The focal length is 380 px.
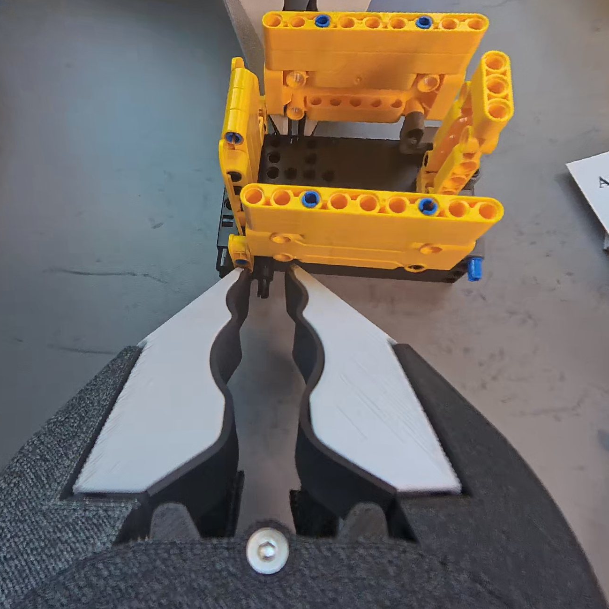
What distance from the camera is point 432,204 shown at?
4.20 inches

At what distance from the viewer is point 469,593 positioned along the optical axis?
1.95 inches

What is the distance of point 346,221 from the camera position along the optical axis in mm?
107

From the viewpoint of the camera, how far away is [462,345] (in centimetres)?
16.9

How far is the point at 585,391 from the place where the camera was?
0.544 ft

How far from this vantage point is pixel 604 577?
0.476ft

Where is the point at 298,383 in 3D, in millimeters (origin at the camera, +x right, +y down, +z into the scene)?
(-3, 34, 161)

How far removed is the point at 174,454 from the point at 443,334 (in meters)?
0.134

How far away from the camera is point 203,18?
22.3 cm

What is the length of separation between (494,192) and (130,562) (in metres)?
0.205

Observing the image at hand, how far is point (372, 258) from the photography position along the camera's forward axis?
0.430ft

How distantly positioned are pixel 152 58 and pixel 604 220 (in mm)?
249

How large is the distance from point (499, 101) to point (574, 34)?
0.182m

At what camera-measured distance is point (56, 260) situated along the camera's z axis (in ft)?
0.568

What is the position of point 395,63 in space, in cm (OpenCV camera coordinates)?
(2.9, -8.0, 12.9)

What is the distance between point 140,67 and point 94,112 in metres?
0.038

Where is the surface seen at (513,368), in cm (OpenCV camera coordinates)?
(8.6, 2.7, 16.7)
